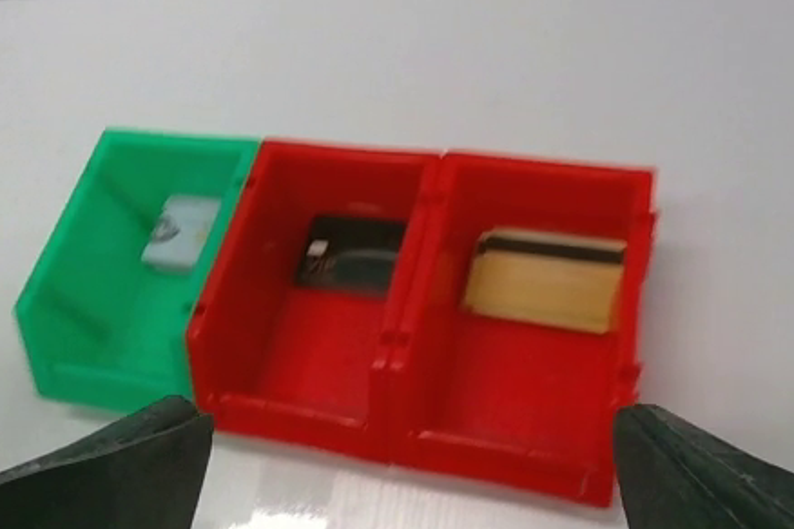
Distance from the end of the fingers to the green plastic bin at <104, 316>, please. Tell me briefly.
40 centimetres away.

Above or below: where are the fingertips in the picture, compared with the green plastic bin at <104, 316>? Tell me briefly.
In the picture, the fingertips are below the green plastic bin at <104, 316>.

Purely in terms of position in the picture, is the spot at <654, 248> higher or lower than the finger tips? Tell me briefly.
In the picture, the spot at <654, 248> appears higher than the finger tips.

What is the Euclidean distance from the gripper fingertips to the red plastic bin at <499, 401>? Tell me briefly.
28 centimetres in a straight line.

